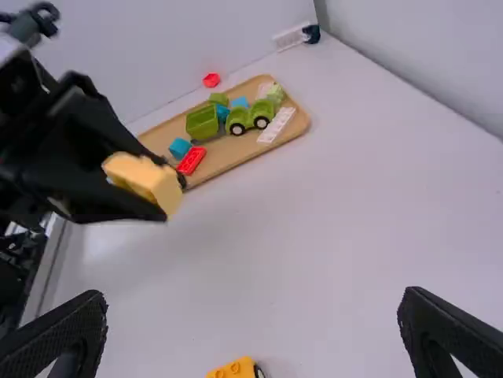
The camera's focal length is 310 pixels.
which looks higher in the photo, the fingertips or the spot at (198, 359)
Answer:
the fingertips
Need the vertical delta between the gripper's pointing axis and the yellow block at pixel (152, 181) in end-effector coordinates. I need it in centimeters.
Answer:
0.4 up
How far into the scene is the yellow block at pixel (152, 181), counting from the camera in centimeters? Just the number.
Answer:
17.0
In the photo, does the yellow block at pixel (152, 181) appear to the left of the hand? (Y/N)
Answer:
Y
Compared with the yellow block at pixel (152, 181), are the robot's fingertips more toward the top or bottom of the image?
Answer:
bottom
